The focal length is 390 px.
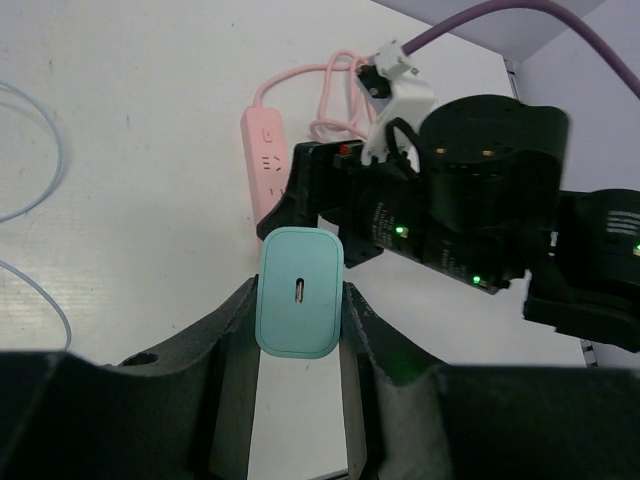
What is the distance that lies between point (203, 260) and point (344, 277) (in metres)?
0.173

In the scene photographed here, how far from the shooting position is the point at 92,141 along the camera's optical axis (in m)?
0.389

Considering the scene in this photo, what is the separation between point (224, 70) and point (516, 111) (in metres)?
0.395

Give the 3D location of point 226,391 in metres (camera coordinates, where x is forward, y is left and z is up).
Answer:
(0.044, 0.010, -0.017)

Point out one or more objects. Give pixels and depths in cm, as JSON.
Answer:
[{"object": "plug", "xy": [300, 310], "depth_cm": 11.0}]

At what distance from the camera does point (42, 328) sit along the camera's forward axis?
12.94 inches

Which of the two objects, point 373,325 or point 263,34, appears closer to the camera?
point 373,325

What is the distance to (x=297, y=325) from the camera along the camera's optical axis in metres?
0.098

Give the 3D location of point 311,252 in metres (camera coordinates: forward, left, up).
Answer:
(0.130, 0.002, -0.003)

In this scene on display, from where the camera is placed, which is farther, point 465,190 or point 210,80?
point 210,80

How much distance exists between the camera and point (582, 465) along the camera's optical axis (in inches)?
1.34

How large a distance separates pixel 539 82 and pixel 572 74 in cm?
6.9

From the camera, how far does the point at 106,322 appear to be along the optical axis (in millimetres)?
353

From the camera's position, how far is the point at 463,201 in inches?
7.95

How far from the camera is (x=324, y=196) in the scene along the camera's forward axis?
286 millimetres

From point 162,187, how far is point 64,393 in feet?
1.342

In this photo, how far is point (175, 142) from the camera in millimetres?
431

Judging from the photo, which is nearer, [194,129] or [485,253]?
[485,253]
